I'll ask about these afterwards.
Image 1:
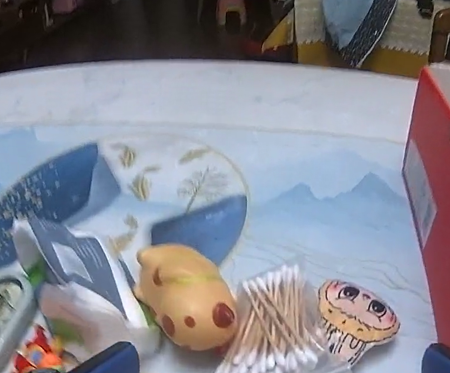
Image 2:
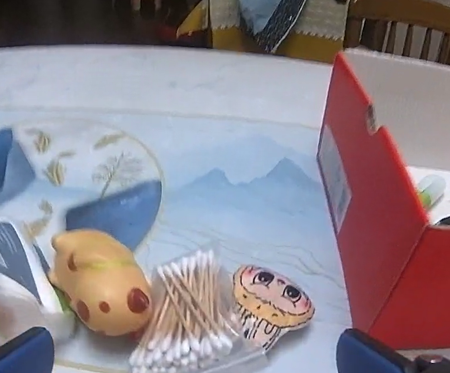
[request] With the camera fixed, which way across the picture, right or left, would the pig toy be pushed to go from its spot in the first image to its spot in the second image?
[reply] left
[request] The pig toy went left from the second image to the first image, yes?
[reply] no
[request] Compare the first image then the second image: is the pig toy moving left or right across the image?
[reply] left
